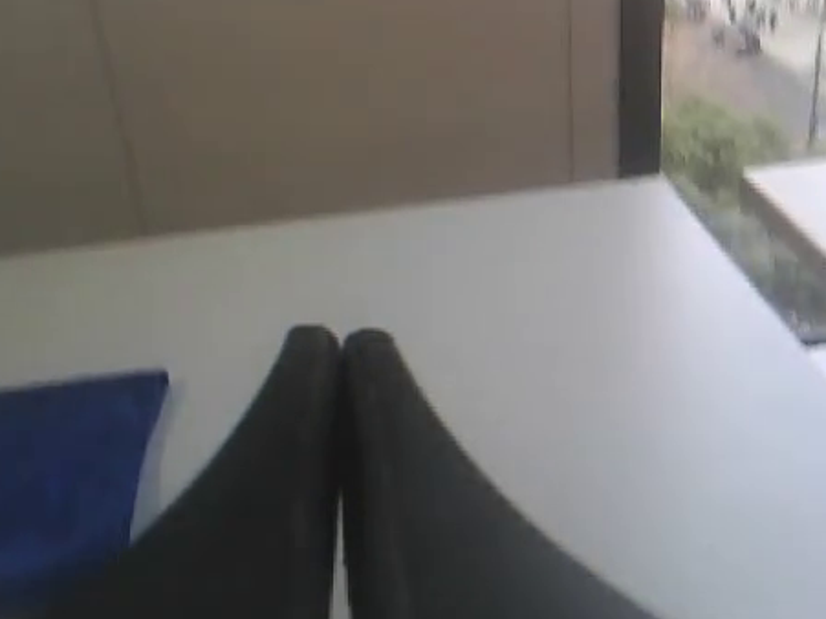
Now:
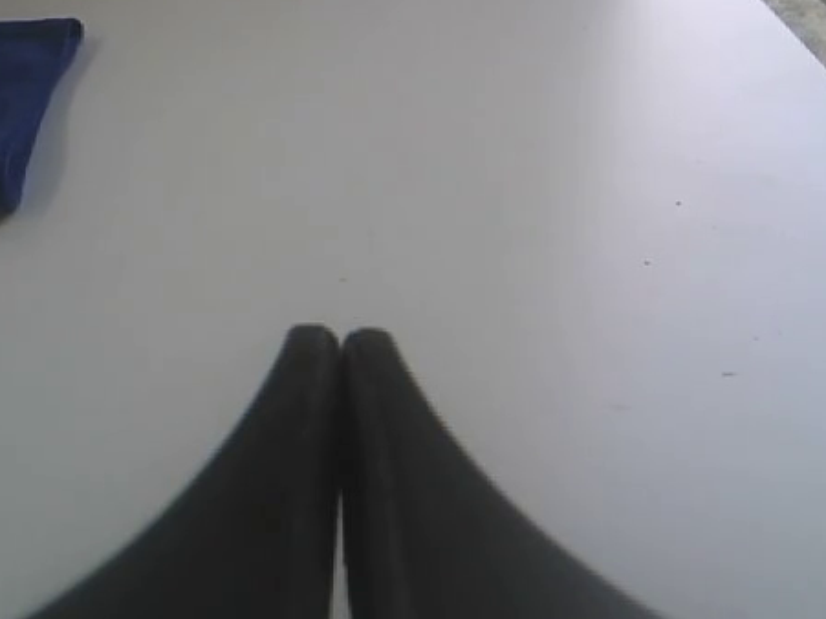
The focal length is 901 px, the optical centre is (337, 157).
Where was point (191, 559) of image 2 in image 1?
on the gripper
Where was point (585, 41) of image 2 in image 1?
[612, 354]
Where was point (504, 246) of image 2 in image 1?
hidden
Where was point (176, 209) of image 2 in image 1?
hidden
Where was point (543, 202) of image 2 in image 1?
[591, 538]
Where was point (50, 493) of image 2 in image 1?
out of view
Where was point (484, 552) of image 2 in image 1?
on the gripper
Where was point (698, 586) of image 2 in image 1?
out of view
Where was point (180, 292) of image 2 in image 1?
out of view
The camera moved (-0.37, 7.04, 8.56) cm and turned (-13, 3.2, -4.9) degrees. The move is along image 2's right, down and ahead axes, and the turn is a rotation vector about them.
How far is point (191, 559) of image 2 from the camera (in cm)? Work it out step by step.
Same point in image 1: it moves with the camera, so can't triangulate
Estimated depth ~ 6.7 cm
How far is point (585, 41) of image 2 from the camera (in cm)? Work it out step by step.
Same point in image 1: (612, 354)
Lens distortion: small
Corrected for the turn = (612, 354) rotated by (13, -3.2, 4.9) degrees = (543, 165)
Shift in y = 165 - 41 = 124 px
Pixels from centre = 165 - 157 = 8 px
Depth = (focal length * move down - pixels from centre * move ahead) / shift = (901 * 7.04 - 8 * 8.56) / 124 = (6343.04 - 68.48) / 124 = 6274.56 / 124 = 50.6 cm
